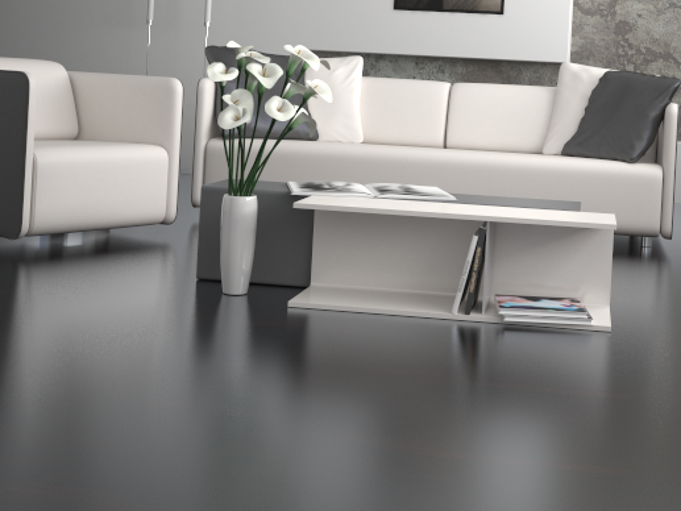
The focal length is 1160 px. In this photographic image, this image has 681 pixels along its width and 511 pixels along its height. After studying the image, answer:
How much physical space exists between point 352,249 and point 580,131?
207 centimetres

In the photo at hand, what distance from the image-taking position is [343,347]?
10.2 ft

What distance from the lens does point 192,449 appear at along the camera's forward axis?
2262mm

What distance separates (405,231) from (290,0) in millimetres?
4411

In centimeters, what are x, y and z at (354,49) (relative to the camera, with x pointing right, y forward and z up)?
(9, 776, 139)

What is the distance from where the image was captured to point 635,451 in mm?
2320

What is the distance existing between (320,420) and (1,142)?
7.80 feet

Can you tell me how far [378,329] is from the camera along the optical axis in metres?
3.32

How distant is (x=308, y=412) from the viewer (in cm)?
251

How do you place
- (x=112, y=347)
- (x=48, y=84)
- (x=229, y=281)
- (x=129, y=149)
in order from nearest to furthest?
(x=112, y=347) → (x=229, y=281) → (x=129, y=149) → (x=48, y=84)

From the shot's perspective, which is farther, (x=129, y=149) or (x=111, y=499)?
(x=129, y=149)

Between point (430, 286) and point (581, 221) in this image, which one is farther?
point (430, 286)

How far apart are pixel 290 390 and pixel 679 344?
3.99 ft

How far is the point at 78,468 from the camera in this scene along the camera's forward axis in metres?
2.15

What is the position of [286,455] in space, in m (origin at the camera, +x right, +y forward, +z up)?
(-0.10, 2.25, -0.36)

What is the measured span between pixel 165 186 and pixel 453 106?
1.68 meters

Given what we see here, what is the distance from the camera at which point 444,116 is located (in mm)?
5841

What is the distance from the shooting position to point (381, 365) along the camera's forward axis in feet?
9.60

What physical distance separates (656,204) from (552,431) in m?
2.89

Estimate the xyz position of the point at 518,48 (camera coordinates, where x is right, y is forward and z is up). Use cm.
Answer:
(116, 748, 136)

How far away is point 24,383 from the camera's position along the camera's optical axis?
267cm

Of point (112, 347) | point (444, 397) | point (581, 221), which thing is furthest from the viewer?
point (581, 221)

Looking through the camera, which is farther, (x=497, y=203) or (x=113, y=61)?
(x=113, y=61)
